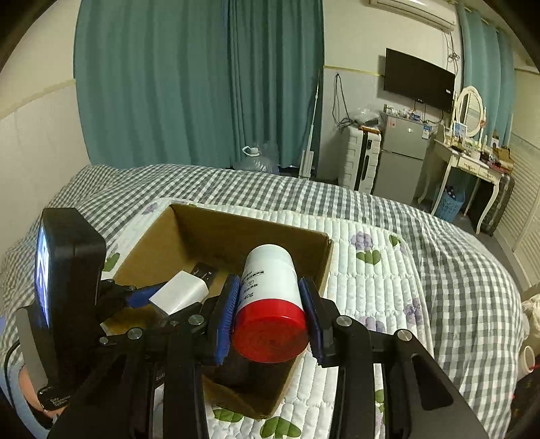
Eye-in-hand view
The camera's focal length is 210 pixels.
From where the camera sits, does the red cap at x=270, y=304 lie nearer than the suitcase at x=359, y=159?
(a) No
(b) Yes
b

From where the camera sits, does the small fridge at x=400, y=162 lie nearer than the charger at x=181, y=294?
(a) No
(b) Yes
a

From where the camera sits, does the white floral quilt at x=371, y=280 lie nearer than the point at x=298, y=163?
(a) No
(b) Yes
b

From where the camera sits, does the point at x=112, y=128 lie nearer than the point at x=437, y=244?
(a) Yes
(b) No
b

From where the camera sits, does the point at x=391, y=106 lie nearer than the point at x=267, y=80?
(a) Yes
(b) No
a

From where the camera sits, does the point at x=354, y=157 lie nearer than the point at x=432, y=225?
(a) No
(b) Yes
a

How much is the distance from the charger at x=181, y=294 to the small fridge at x=400, y=162?
(a) 1769 millimeters
(b) 1262 millimeters
a

how far between the white floral quilt at x=371, y=280 and the suitcase at x=359, y=159
(a) 2086 millimeters
(b) 1448 millimeters
(c) 3005 millimeters
(d) 4329 millimeters
b

